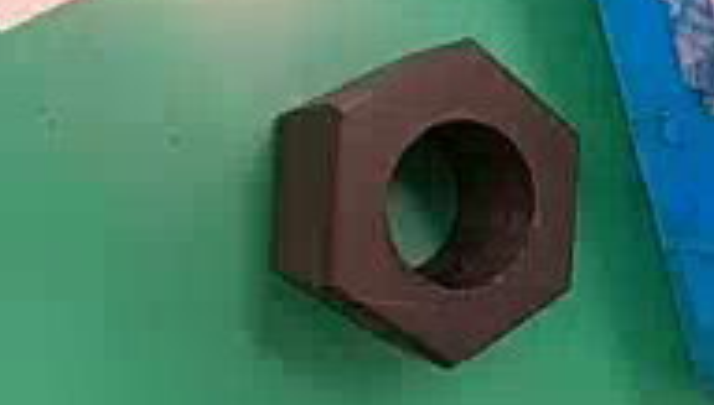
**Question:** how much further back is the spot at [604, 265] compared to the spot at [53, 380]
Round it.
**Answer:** 0.07 m.

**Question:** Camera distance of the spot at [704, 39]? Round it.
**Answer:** 0.28 m.

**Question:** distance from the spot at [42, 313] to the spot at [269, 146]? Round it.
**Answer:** 0.08 m.

